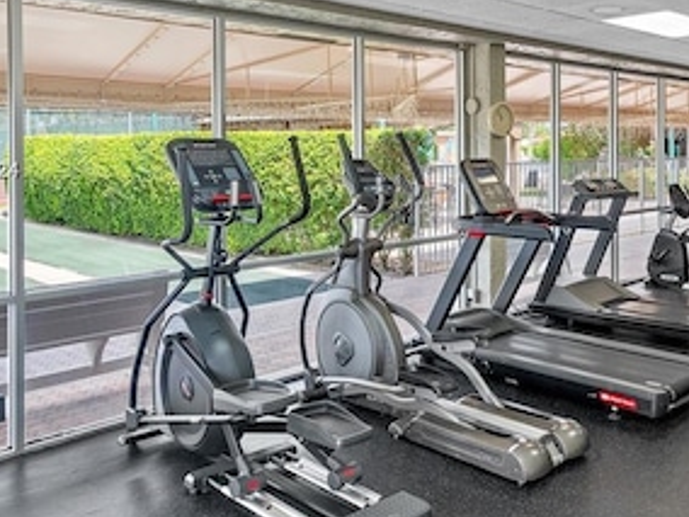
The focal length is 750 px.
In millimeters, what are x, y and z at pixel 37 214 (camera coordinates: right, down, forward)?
(-1644, -271, 4529)

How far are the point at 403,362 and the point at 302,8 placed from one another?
2.39m

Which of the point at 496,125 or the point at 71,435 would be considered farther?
the point at 496,125

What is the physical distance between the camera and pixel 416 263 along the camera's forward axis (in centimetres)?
670

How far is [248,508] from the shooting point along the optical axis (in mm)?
3396

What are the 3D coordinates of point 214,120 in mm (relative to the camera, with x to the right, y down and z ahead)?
(-801, -907, 4983)

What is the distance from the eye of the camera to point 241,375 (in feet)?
12.5

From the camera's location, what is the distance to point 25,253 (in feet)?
14.6

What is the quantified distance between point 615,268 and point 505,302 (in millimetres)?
3084

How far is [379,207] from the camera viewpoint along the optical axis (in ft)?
14.4

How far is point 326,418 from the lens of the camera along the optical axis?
3.70 meters

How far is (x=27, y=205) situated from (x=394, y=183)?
6.50 feet

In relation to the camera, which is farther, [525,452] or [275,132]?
[275,132]

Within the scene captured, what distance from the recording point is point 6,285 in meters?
4.42

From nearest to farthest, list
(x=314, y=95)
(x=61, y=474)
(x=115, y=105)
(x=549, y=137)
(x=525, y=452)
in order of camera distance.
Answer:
(x=525, y=452) → (x=61, y=474) → (x=115, y=105) → (x=314, y=95) → (x=549, y=137)

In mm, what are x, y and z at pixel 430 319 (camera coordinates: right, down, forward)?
(619, 407, 5224)

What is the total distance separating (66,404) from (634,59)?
610cm

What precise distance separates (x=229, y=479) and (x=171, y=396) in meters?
0.63

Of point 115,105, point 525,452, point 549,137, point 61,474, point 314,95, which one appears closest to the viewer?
point 525,452

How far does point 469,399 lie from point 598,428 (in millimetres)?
730

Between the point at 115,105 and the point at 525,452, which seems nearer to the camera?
the point at 525,452

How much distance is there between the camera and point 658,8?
484 cm

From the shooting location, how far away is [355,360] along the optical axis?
446 centimetres
